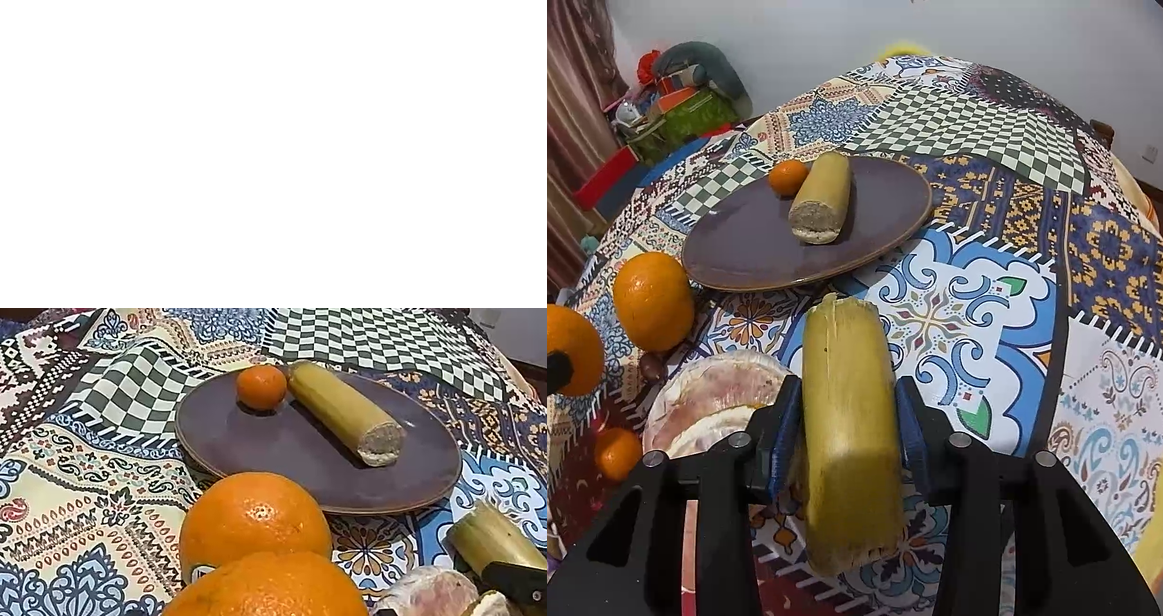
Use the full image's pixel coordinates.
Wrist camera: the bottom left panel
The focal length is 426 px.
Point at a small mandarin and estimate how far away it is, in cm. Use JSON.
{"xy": [261, 387], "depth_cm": 29.8}
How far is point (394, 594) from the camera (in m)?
0.191
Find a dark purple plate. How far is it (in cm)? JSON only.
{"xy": [297, 464], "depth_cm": 26.6}
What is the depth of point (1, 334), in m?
0.693
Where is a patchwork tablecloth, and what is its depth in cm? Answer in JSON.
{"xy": [42, 506], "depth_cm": 20.5}
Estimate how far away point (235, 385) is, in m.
0.320
